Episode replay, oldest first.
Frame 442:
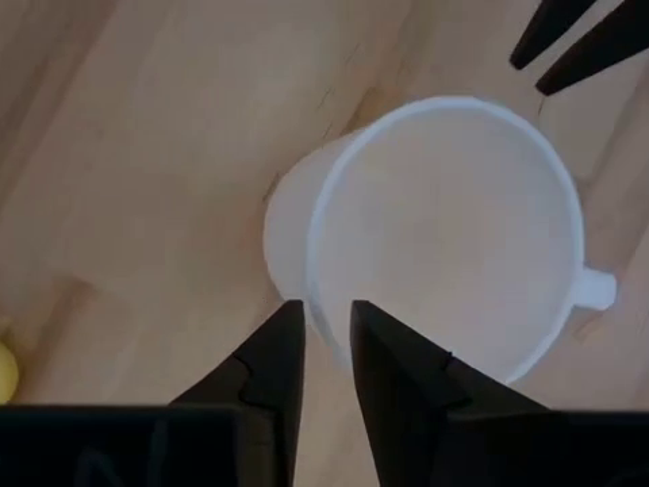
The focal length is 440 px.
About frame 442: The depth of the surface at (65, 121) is 16.8 cm.
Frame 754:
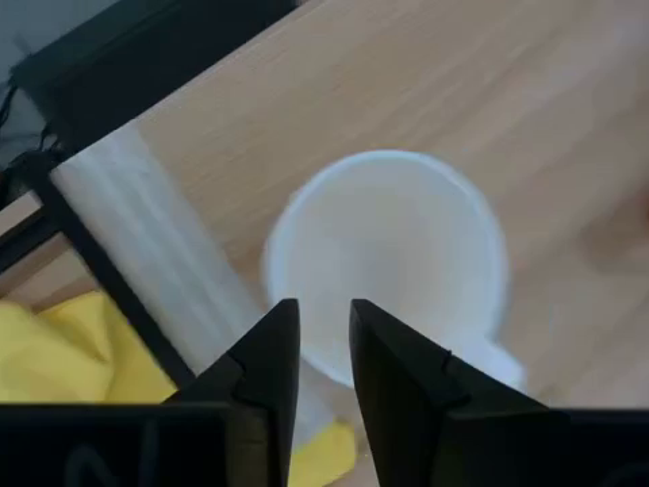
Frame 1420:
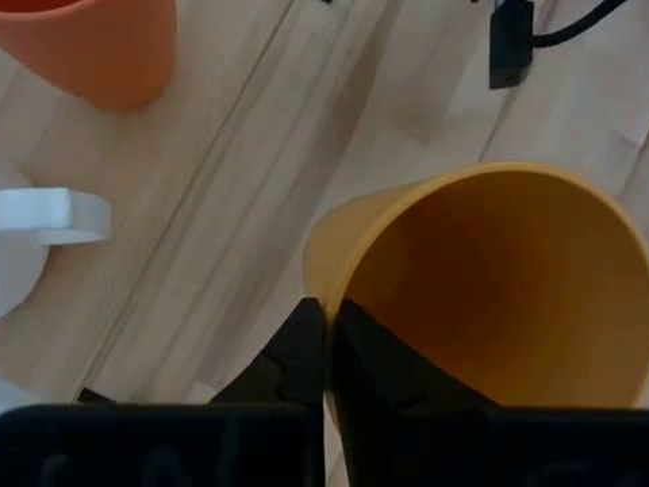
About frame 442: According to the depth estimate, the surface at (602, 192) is 25.2 cm from the camera.
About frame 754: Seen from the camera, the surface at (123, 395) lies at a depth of 34.1 cm.
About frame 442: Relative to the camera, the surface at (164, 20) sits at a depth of 17.7 cm.
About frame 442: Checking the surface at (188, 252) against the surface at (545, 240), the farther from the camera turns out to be the surface at (188, 252).
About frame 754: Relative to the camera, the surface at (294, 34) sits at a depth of 29.2 cm.
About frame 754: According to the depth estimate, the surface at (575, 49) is 44.8 cm from the camera.
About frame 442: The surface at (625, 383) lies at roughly 26.9 cm from the camera.
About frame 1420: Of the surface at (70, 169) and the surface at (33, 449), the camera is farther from the surface at (70, 169).
